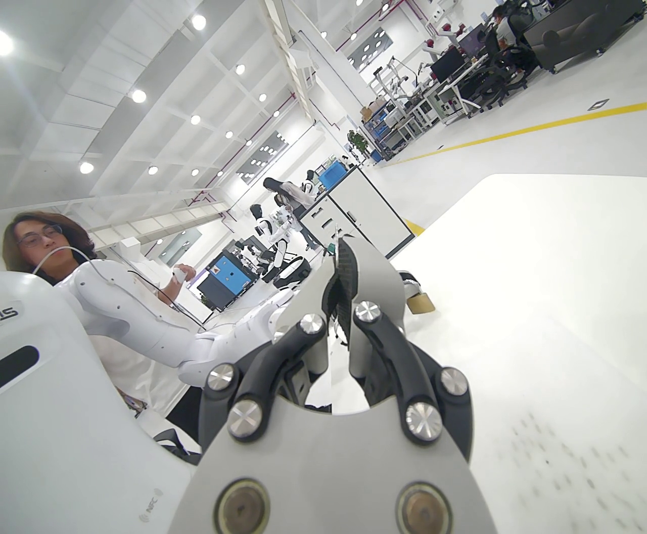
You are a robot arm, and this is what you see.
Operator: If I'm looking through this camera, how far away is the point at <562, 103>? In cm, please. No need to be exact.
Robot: 213 cm
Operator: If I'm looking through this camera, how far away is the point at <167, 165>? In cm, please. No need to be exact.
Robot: 472 cm
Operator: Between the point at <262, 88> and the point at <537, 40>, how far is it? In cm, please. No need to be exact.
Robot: 488 cm
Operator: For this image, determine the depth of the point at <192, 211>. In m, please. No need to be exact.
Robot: 5.97 m
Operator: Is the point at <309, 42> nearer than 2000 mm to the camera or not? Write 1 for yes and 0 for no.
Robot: 0
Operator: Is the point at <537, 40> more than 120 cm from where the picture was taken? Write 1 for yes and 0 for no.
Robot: 1
